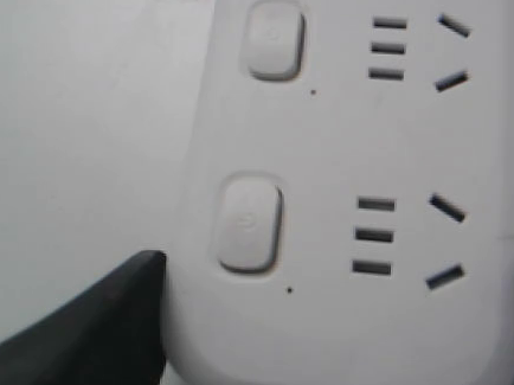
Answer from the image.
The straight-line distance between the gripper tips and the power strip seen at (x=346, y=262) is 22 mm.
